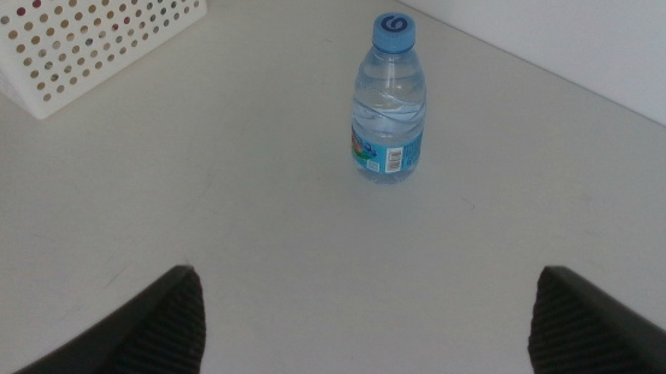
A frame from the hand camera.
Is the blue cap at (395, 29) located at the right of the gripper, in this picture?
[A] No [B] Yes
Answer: B
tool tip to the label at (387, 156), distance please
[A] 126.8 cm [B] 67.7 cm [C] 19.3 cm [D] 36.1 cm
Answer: D
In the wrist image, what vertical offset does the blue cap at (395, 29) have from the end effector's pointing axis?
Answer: 1.9 cm up.
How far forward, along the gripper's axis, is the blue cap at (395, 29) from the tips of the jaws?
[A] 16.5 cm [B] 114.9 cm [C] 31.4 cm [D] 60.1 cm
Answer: C
